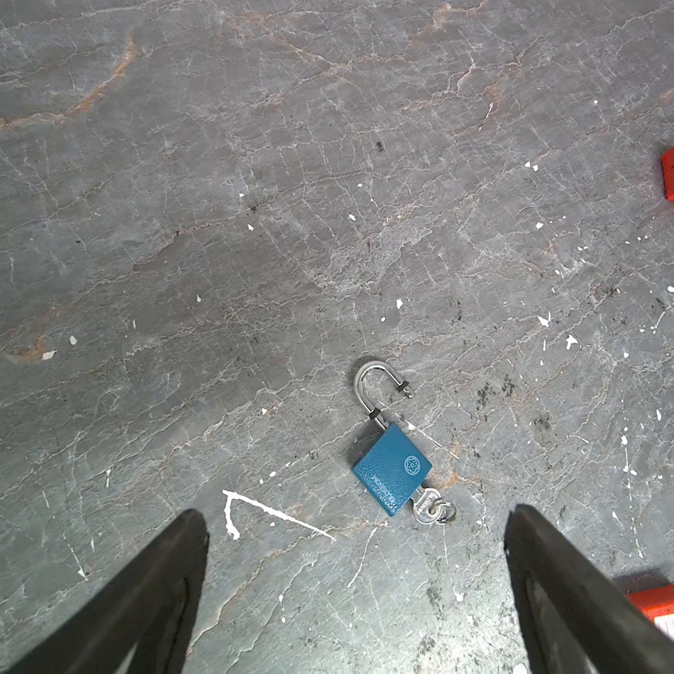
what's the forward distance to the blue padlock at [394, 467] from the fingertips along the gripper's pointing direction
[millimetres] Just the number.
100
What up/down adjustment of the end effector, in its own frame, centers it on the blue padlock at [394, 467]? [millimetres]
down: 84
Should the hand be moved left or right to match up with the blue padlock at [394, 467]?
right
